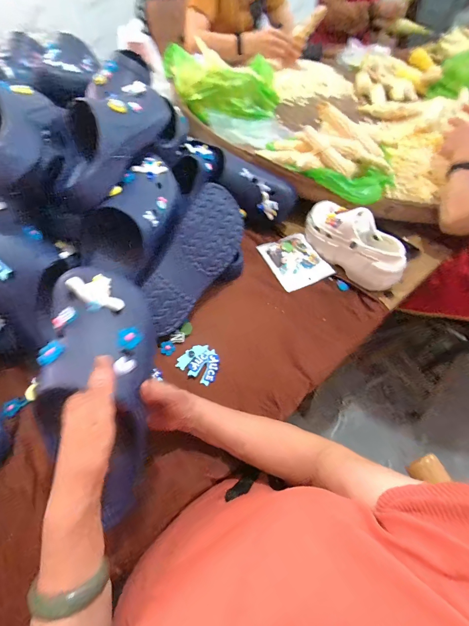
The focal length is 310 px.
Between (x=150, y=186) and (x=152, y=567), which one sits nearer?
(x=152, y=567)

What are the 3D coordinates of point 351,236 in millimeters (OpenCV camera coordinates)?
(234, -153, 622)

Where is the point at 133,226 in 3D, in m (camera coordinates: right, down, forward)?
(-0.162, -0.138, 0.502)

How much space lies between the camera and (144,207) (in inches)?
20.84

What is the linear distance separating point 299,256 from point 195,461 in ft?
1.507

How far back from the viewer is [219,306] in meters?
0.613

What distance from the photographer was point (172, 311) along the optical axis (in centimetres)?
54.5

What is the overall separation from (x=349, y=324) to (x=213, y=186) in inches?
14.46

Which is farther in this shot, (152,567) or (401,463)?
(401,463)

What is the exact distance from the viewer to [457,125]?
2.888ft

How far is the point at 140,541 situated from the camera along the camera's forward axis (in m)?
0.395

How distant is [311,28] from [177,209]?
112.9 cm

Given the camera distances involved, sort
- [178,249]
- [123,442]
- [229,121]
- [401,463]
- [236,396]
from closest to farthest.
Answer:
[123,442] → [236,396] → [178,249] → [229,121] → [401,463]

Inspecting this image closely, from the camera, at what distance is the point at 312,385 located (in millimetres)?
525

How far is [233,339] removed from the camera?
1.893 ft

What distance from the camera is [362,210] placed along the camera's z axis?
25.12 inches

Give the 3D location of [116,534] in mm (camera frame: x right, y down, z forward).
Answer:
(-146, 274, 387)

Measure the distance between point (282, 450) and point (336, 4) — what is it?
6.622ft

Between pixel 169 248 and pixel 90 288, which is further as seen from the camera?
pixel 169 248

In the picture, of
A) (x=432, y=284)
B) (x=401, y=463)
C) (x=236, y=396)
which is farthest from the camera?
(x=401, y=463)

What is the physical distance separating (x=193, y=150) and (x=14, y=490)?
2.316ft

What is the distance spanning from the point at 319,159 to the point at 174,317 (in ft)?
1.641

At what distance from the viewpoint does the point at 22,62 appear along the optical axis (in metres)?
0.778
